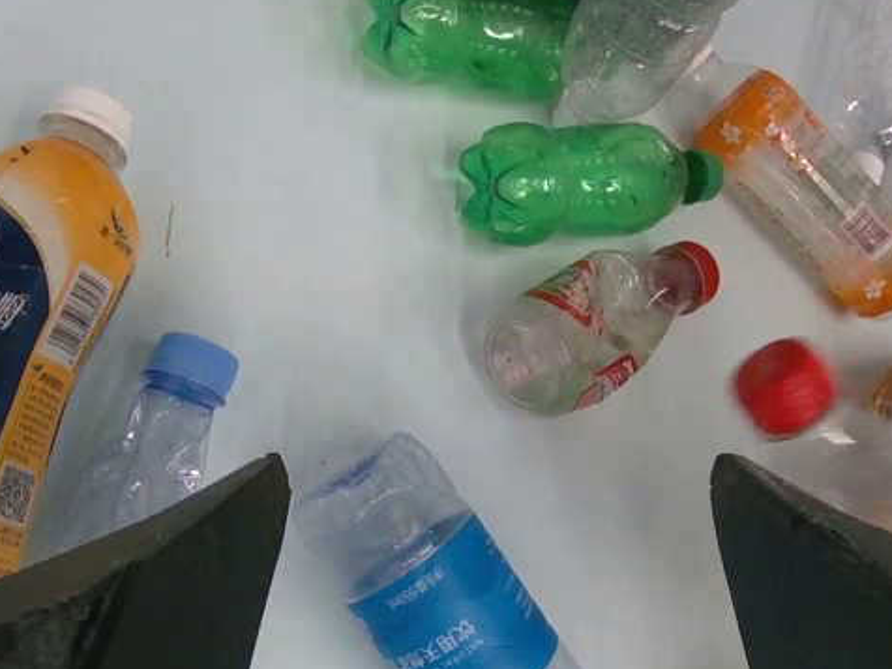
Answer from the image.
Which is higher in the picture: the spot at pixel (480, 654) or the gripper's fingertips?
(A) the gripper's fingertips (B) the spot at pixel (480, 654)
(A)
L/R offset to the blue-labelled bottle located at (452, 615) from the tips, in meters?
0.018 m to the left
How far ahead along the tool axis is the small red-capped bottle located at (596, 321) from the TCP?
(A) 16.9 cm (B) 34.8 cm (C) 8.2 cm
(A)
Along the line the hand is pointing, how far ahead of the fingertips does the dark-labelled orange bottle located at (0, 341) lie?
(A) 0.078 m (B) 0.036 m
(A)
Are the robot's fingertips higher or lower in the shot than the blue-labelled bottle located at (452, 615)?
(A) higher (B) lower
(A)
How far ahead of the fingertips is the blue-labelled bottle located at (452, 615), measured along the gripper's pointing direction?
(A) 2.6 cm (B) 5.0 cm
(A)
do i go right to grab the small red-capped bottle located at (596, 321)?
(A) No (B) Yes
(B)
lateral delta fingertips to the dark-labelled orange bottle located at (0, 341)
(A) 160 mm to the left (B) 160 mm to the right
(A)
